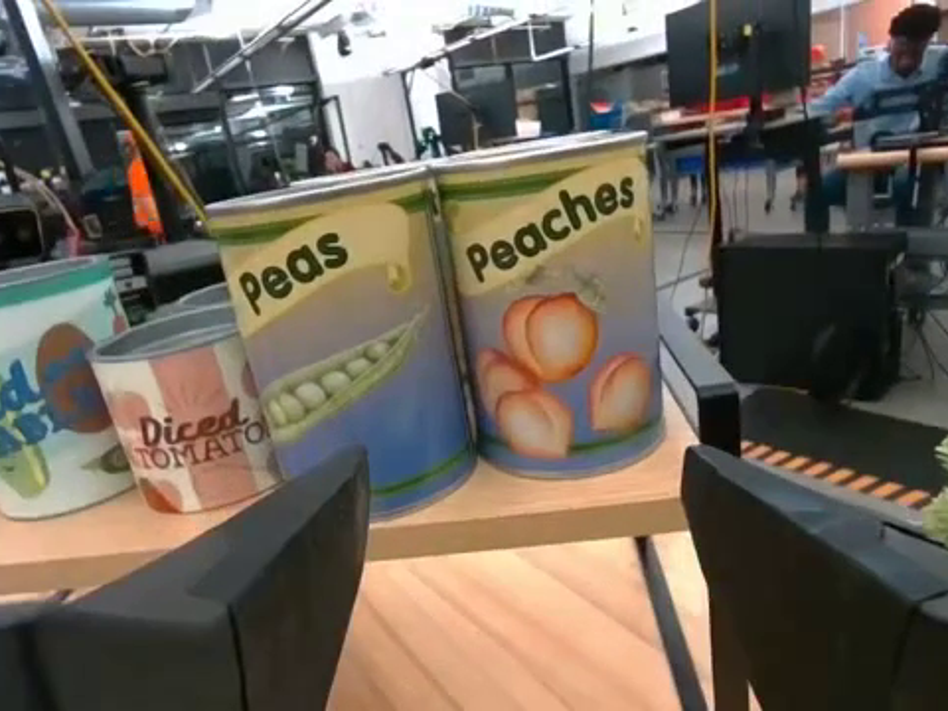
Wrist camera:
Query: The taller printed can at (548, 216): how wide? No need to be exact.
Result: About 6 centimeters.
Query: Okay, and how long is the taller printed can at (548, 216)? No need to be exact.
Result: About 10 centimeters.
